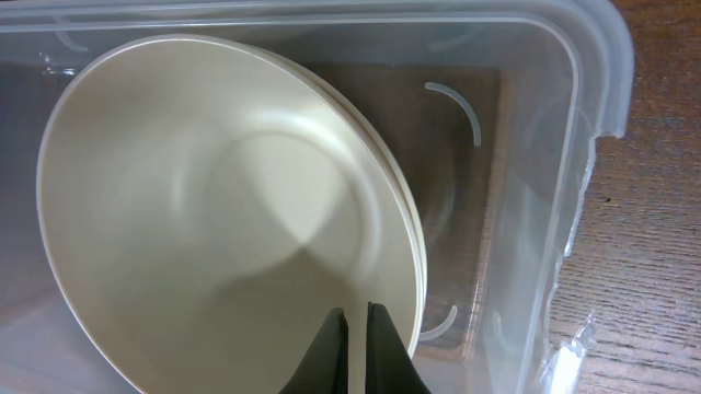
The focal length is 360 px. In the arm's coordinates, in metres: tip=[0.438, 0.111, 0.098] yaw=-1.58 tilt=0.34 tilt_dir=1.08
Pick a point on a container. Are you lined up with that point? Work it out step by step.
Container: pixel (531, 56)
Spot straight below the gripper: (397, 227)
Offset right in the image ≈ 0.051 m
Offset up in the image ≈ 0.076 m
Image right, in the arm's axes = (cos(yaw), sin(yaw)) = (cos(-1.58), sin(-1.58)) = (-0.009, -1.000)
Image up, in the arm's axes = (-sin(yaw), cos(yaw)) = (1.000, -0.009)
Move = offset right * image right + offset up * image up = 0.051 * (-0.009, -1.000) + 0.076 * (1.000, -0.009) = (0.076, -0.052) m
Goal = tip + move = (0.438, 0.111) + (0.076, -0.052) = (0.514, 0.059) m
Length of the move = sqrt(0.076^2 + (-0.052)^2) = 0.092 m
Lined up (within 0.02 m)? 0.092 >= 0.02, so no
